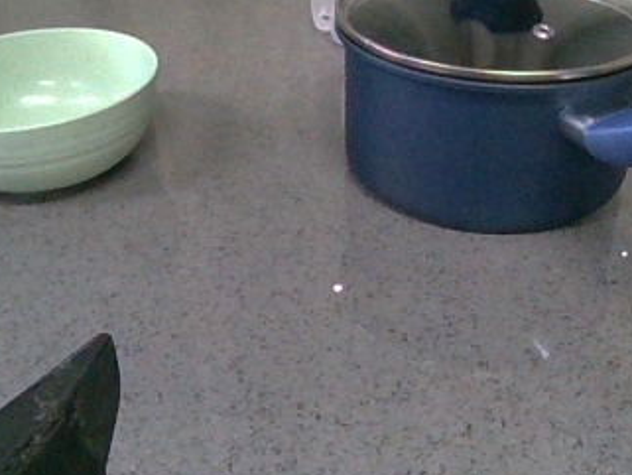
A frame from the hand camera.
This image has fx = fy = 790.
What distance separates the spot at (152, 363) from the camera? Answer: roughly 32.1 cm
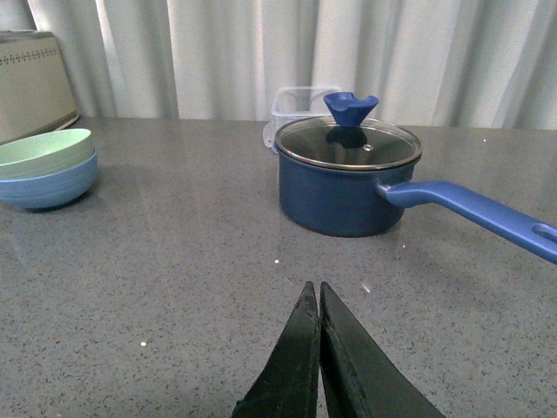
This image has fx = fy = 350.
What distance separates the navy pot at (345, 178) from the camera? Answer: roughly 34.4 cm
